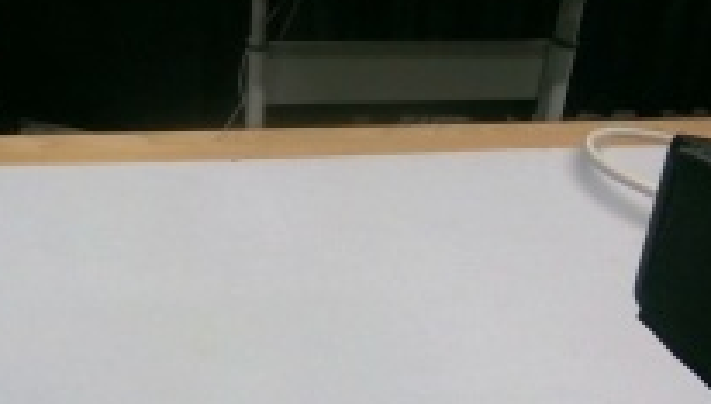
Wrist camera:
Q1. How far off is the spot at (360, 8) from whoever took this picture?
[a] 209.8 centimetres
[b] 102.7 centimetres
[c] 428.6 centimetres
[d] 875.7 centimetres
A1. a

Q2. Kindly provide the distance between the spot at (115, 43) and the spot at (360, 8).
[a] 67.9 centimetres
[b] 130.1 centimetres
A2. a

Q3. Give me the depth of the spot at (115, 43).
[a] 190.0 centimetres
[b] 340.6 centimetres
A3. a

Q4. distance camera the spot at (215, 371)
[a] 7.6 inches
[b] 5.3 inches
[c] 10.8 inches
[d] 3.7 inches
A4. c

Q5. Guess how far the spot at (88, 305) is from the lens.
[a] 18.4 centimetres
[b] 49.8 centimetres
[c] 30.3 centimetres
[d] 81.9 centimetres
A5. c

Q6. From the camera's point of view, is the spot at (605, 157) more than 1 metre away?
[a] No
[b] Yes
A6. a

